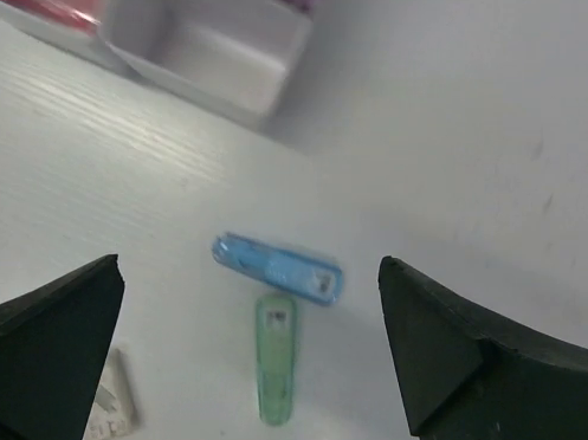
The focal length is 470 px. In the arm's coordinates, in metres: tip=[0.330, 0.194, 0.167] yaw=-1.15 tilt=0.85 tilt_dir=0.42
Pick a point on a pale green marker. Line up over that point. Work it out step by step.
Pale green marker: pixel (276, 356)
Spot straight below the gripper: (261, 233)
Offset right in the picture ~ 0.010 m
Offset up in the picture ~ -0.078 m
Picture right, in the arm's axes = (cos(yaw), sin(yaw)) = (cos(-1.15), sin(-1.15)) = (0.408, -0.913)
Picture up, in the arm's axes = (-sin(yaw), cos(yaw)) = (0.913, 0.408)
Move = offset right * picture right + offset up * picture up = 0.010 * (0.408, -0.913) + (-0.078) * (0.913, 0.408) = (-0.067, -0.041) m
Target = tip + move = (0.330, 0.194) + (-0.067, -0.041) = (0.263, 0.153) m
Distance to move = sqrt((-0.067)**2 + (-0.041)**2) = 0.079 m
Lined up before the move (within 0.02 m)? 0.079 >= 0.02, so no
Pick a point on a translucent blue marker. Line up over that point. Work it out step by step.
Translucent blue marker: pixel (277, 269)
Spot straight below the gripper: (261, 233)
Offset right in the picture ~ 0.011 m
Offset up in the picture ~ -0.021 m
Picture right, in the arm's axes = (cos(yaw), sin(yaw)) = (cos(-1.15), sin(-1.15)) = (0.408, -0.913)
Picture up, in the arm's axes = (-sin(yaw), cos(yaw)) = (0.913, 0.408)
Move = offset right * picture right + offset up * picture up = 0.011 * (0.408, -0.913) + (-0.021) * (0.913, 0.408) = (-0.015, -0.019) m
Target = tip + move = (0.330, 0.194) + (-0.015, -0.019) = (0.315, 0.175) m
Distance to move = sqrt((-0.015)**2 + (-0.019)**2) = 0.024 m
Lined up before the move (within 0.02 m)? 0.024 >= 0.02, so no
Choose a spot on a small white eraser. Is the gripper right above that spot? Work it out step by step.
Small white eraser: pixel (111, 401)
Spot straight below the gripper: (261, 233)
Offset right in the picture ~ -0.094 m
Offset up in the picture ~ -0.106 m
Picture right, in the arm's axes = (cos(yaw), sin(yaw)) = (cos(-1.15), sin(-1.15)) = (0.408, -0.913)
Picture up, in the arm's axes = (-sin(yaw), cos(yaw)) = (0.913, 0.408)
Move = offset right * picture right + offset up * picture up = -0.094 * (0.408, -0.913) + (-0.106) * (0.913, 0.408) = (-0.135, 0.043) m
Target = tip + move = (0.330, 0.194) + (-0.135, 0.043) = (0.195, 0.237) m
Distance to move = sqrt((-0.135)**2 + 0.043**2) = 0.142 m
Lined up (within 0.02 m)? 0.142 >= 0.02, so no
